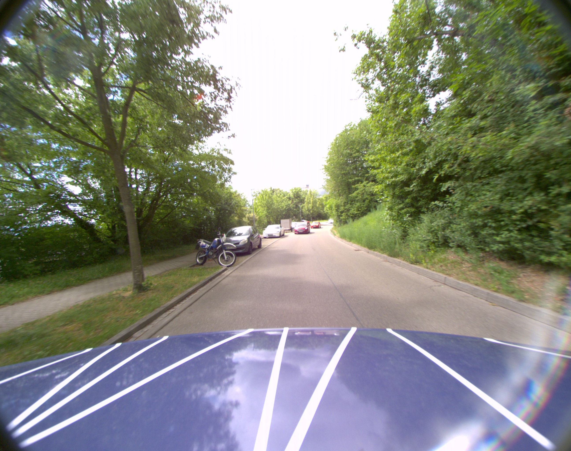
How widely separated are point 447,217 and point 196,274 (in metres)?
8.22

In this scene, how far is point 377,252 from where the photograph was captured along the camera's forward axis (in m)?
9.19

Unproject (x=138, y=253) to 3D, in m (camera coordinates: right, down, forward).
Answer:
(-7.84, 1.37, 10.62)

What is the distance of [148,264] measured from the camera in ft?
29.6

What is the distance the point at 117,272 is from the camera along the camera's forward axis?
7.46m

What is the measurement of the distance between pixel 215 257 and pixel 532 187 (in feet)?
27.3

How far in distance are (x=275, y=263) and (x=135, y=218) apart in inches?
356

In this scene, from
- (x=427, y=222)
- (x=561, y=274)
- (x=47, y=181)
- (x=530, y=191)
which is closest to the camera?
(x=561, y=274)

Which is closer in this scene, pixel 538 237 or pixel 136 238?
pixel 538 237

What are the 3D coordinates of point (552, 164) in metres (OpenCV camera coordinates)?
(4.15, -0.99, 3.13)

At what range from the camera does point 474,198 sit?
4.34 m

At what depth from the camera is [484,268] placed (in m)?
4.55

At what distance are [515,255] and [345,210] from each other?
22379 millimetres

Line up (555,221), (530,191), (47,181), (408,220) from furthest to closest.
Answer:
(47,181), (408,220), (530,191), (555,221)

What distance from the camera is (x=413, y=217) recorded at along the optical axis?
7507 millimetres

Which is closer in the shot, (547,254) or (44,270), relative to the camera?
(547,254)

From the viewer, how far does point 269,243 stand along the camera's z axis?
55.3 ft

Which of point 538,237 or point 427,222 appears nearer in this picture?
point 538,237

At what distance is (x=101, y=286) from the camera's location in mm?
6033

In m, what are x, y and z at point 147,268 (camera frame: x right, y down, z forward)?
(-5.85, 1.72, 8.42)

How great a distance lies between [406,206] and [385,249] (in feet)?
5.92

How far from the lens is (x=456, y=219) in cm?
565

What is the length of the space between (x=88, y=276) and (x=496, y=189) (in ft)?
37.6
